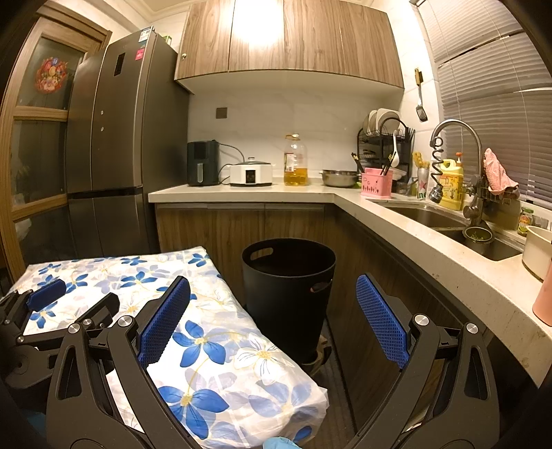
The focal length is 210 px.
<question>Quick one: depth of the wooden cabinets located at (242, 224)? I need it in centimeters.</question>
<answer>103.1 cm, roughly.</answer>
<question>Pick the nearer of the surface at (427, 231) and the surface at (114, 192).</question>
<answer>It looks like the surface at (427, 231) is nearer.</answer>
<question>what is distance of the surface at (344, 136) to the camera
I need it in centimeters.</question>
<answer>The surface at (344, 136) sits about 143.2 cm away.</answer>
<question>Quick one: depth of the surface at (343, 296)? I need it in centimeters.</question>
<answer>I'd estimate 82.4 cm.</answer>
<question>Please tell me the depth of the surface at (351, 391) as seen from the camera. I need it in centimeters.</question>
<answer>Looks like 54.2 cm.</answer>
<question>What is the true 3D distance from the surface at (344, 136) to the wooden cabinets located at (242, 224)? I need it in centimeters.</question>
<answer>They're about 102.5 cm apart.</answer>
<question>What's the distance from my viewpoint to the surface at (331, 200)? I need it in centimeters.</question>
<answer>Depth: 96.5 cm.</answer>
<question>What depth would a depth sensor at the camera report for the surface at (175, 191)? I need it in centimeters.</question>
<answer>About 105.3 cm.</answer>
